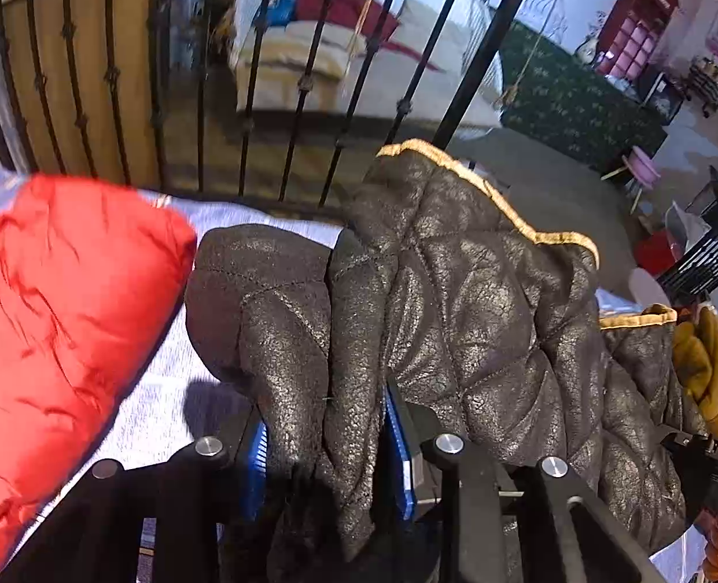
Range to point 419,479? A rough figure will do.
The depth is 7 cm.
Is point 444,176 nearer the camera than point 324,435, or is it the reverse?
Point 324,435 is closer to the camera.
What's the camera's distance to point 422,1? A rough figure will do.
It's about 131 cm away.
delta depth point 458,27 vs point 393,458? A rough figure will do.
130 cm.
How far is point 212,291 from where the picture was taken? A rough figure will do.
Around 12 cm.
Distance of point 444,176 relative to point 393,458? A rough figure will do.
About 14 cm, straight-line.
